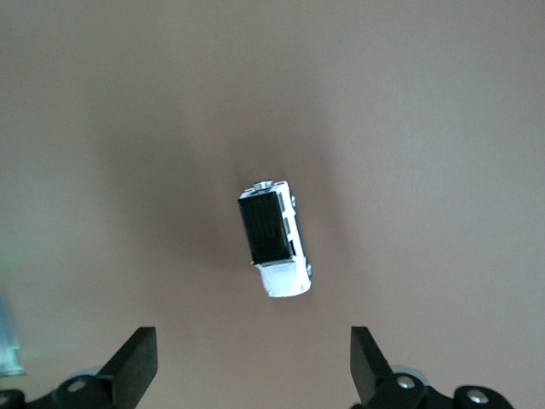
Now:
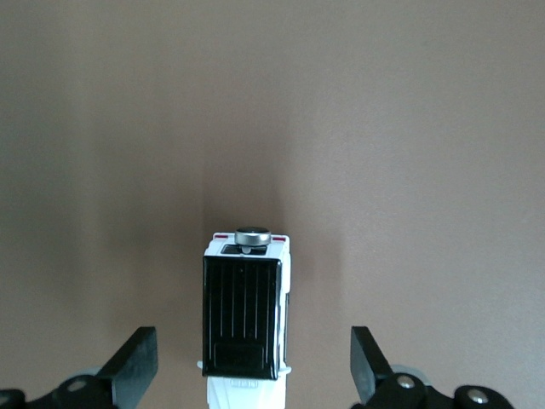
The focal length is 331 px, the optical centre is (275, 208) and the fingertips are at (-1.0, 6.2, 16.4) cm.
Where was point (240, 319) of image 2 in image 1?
[264, 228]
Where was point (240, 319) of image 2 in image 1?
[264, 228]
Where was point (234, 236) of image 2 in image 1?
[254, 188]
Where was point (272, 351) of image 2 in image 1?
[286, 243]
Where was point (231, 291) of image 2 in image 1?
[255, 214]
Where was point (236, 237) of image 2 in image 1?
[254, 187]
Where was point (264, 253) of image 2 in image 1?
[269, 190]
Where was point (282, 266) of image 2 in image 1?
[281, 195]
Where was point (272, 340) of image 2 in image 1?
[285, 237]
